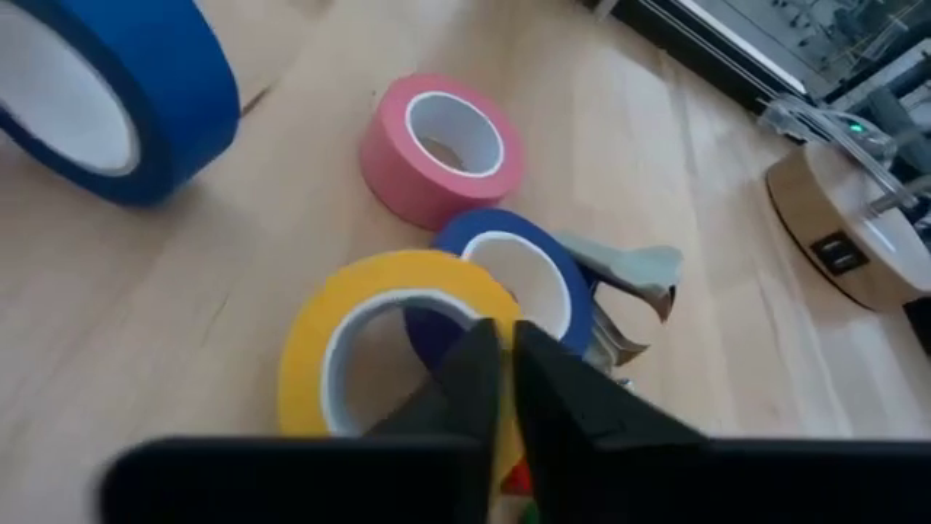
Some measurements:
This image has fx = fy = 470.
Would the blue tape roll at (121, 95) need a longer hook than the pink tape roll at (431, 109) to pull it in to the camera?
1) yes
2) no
2) no
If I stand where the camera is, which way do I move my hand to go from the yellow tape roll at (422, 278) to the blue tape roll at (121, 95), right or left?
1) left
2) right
1) left
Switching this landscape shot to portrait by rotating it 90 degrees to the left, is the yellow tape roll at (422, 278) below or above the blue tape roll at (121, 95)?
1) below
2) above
2) above
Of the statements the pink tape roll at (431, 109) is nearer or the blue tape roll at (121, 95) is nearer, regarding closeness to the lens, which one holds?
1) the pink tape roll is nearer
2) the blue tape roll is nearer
2) the blue tape roll is nearer
